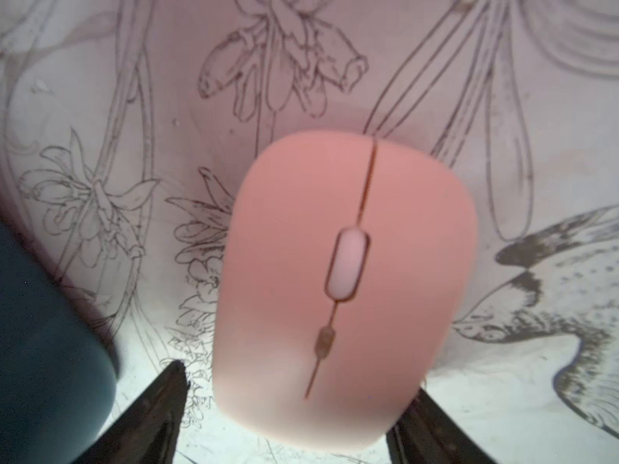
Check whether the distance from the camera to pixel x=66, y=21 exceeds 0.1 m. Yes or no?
No.

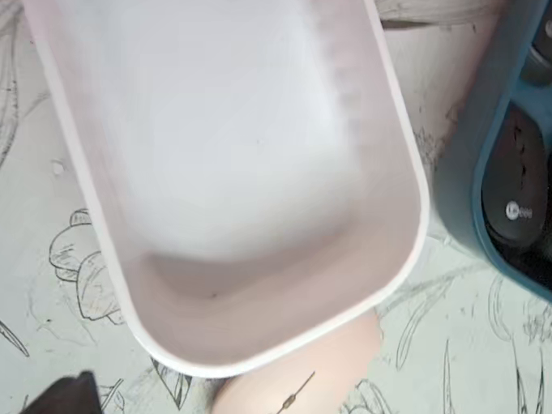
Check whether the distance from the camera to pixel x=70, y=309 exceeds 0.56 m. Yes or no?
No.

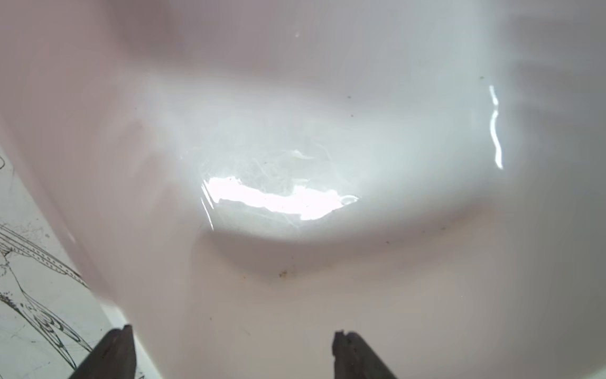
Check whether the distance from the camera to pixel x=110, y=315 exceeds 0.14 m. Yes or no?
No.

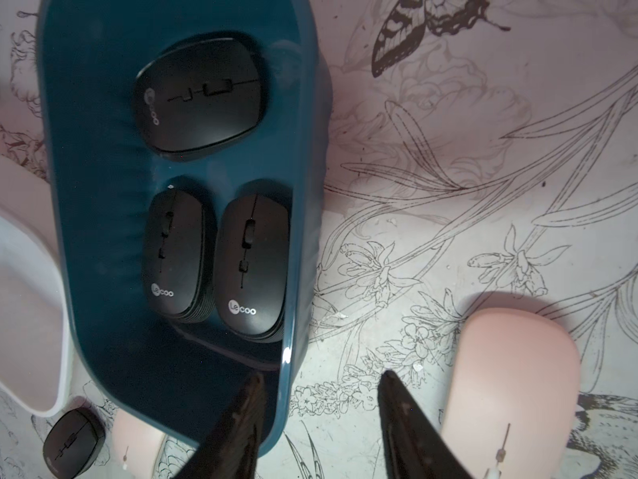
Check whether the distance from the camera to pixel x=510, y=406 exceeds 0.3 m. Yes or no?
No.

